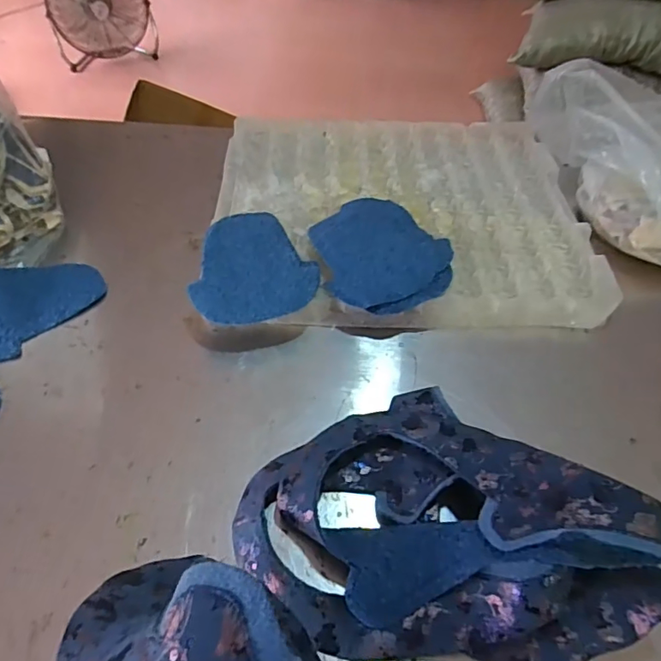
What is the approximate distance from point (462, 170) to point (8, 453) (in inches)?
25.19

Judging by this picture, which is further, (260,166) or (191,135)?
(191,135)

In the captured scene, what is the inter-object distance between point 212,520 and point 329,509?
94 mm

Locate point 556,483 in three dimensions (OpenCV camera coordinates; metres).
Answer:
(0.159, 0.107, 0.355)

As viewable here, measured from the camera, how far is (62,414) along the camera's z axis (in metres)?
0.464

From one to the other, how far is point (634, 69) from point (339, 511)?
2.593m

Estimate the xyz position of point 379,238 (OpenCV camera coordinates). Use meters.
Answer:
(0.056, -0.104, 0.573)

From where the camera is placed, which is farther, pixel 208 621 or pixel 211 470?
pixel 211 470

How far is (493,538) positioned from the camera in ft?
1.163

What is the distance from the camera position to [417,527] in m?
0.391

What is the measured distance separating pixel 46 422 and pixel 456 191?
0.548 m

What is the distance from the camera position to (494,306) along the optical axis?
53.8 centimetres

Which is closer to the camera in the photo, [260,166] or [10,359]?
[10,359]

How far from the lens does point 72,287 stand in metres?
0.559

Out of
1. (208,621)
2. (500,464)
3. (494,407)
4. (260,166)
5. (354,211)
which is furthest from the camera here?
(260,166)

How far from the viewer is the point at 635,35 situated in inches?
84.49

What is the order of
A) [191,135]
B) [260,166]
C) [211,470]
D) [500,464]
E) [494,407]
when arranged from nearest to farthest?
[500,464], [211,470], [494,407], [260,166], [191,135]

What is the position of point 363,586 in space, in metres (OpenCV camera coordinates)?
(0.023, 0.181, 0.359)

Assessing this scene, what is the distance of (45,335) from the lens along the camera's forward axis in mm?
524

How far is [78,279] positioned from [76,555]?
0.991ft

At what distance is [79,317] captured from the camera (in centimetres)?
54.0

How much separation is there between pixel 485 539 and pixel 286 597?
0.483ft

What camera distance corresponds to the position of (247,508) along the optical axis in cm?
40.1
